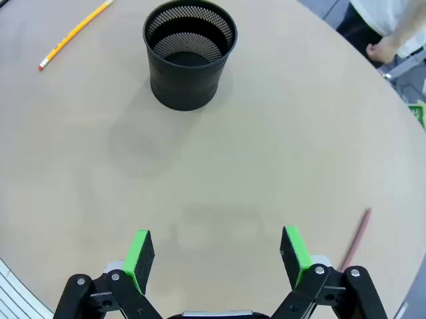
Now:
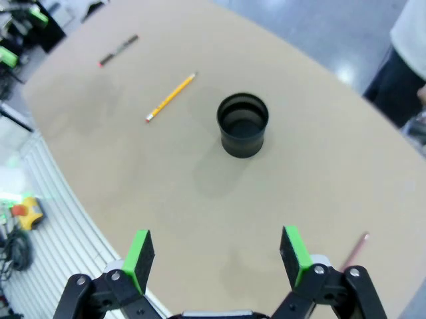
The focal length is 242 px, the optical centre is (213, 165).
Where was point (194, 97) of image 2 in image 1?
[109, 28]
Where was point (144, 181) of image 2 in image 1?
[37, 161]
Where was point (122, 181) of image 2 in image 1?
[9, 165]
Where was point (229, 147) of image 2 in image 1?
[166, 91]
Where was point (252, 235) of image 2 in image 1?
[214, 230]
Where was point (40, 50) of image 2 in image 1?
out of view
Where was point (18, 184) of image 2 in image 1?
out of view
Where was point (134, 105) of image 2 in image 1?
[27, 51]
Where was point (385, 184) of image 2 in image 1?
[378, 142]
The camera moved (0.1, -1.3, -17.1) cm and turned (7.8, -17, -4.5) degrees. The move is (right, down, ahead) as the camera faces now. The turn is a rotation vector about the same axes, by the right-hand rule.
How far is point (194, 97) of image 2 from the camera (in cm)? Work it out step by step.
In image 1: (109, 28)
Lens distortion: too large to triangulate
Estimated depth ≈ 50.4 cm
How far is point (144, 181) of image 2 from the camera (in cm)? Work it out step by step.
In image 1: (37, 161)
Lens distortion: too large to triangulate
Estimated depth ≈ 46.9 cm
